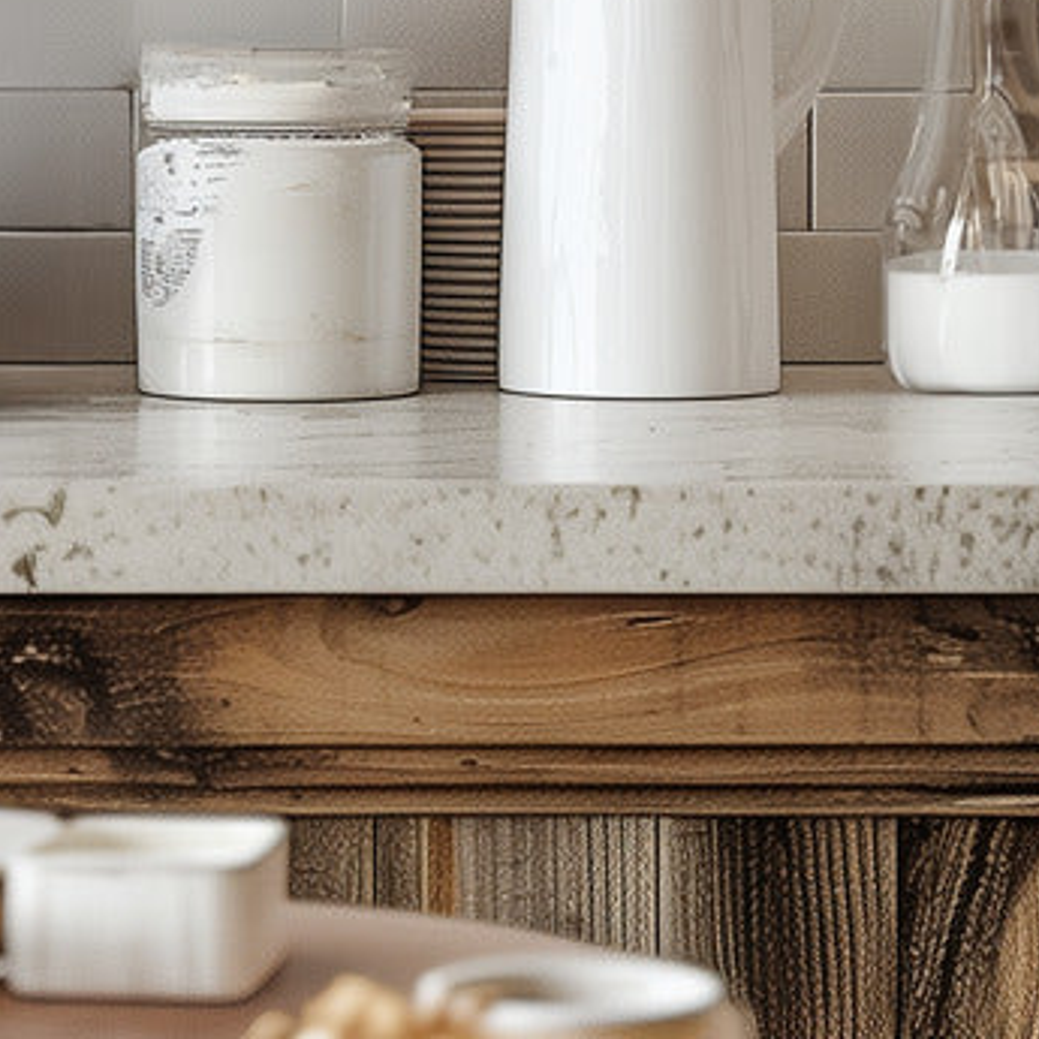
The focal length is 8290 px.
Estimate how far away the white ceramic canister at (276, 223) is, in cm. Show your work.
Edges: (276, 49), (276, 400)
Real size ~ 14.5 cm
Size in pixels = 400 - 49 = 351 px
Distance from the camera = focal length * real size / size in pixels = 8290 * 14.5 / 351 = 342.5 cm
